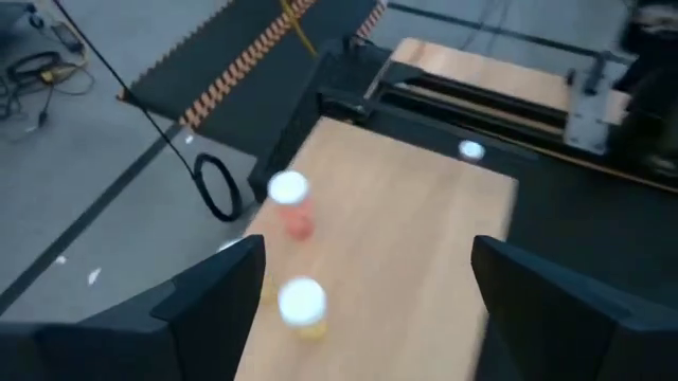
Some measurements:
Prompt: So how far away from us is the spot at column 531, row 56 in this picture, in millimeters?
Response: 1927 millimeters

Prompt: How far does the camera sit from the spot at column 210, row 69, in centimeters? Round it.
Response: 191 centimeters

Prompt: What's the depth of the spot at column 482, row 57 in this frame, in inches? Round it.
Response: 25 inches

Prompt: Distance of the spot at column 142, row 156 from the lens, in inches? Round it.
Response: 63 inches

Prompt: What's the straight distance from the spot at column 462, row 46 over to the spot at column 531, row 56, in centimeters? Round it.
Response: 38 centimeters

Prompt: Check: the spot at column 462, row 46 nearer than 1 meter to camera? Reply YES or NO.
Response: NO

